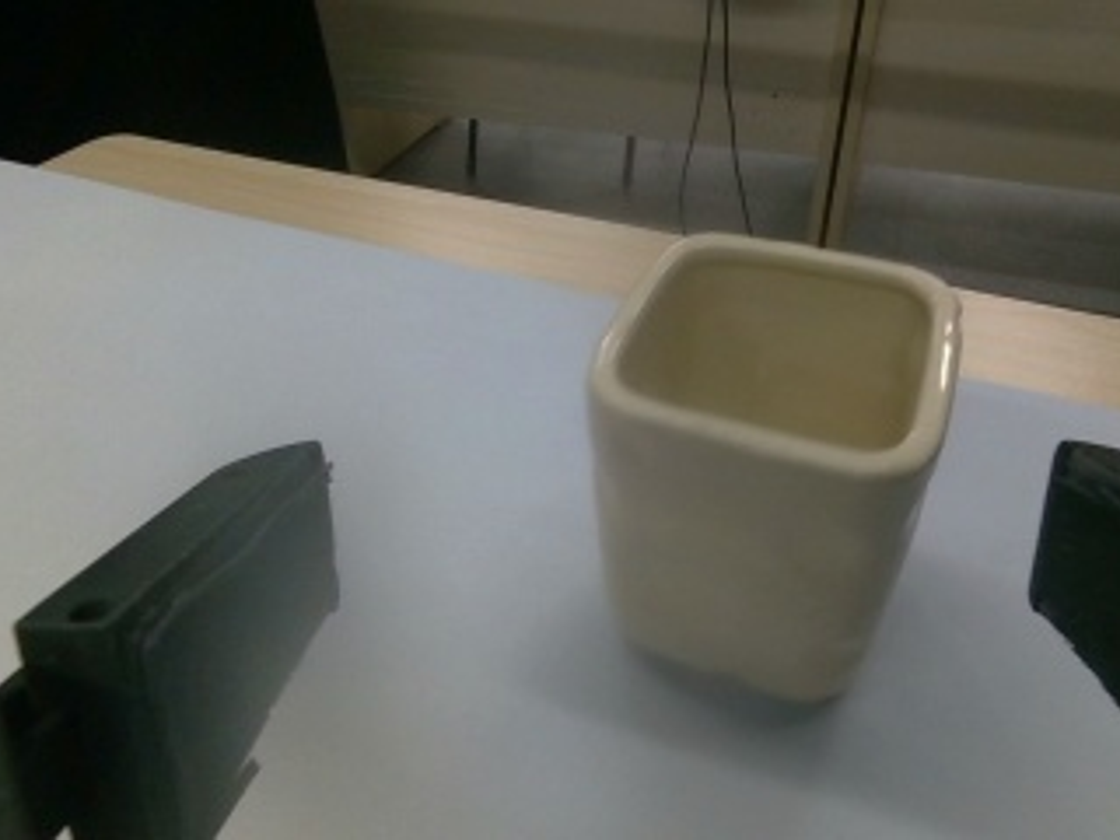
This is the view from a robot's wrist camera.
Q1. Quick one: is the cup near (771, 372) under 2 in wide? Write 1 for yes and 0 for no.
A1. 0

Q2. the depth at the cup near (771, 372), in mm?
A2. 229 mm

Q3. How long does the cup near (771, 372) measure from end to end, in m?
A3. 0.127 m

